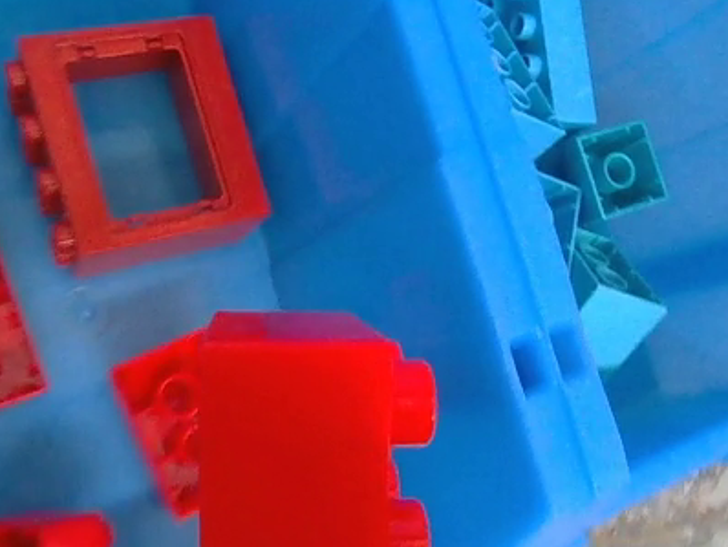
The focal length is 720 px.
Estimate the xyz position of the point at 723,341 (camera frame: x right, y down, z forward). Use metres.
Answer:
(0.133, 0.026, 0.278)

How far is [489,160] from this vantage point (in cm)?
15.5

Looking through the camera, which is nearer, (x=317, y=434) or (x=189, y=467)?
(x=317, y=434)

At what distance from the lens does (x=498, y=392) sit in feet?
0.501

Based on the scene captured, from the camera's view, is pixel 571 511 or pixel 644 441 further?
pixel 644 441

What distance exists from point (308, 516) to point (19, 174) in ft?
0.604

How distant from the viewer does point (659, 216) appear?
28.6 centimetres

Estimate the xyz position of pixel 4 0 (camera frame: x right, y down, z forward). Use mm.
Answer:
(-112, -85, 220)

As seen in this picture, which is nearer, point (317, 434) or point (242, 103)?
point (317, 434)

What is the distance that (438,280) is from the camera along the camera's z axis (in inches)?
6.38

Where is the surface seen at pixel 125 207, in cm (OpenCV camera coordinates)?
(-7.5, -2.1, 22.2)

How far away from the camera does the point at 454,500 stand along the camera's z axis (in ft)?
0.580

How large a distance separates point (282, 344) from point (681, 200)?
24.6 centimetres

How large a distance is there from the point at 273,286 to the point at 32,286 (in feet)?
0.252

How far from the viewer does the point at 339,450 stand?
69mm

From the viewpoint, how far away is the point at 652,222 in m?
0.289

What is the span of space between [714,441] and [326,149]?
163 mm

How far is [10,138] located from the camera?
8.45 inches

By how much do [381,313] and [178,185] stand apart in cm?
8.7

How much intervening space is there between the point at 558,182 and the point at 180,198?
0.135 metres

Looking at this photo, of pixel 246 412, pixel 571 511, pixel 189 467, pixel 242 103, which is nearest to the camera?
pixel 246 412

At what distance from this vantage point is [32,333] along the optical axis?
0.678 ft

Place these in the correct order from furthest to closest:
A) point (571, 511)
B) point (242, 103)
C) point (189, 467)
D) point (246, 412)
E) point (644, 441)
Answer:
point (644, 441)
point (242, 103)
point (189, 467)
point (571, 511)
point (246, 412)
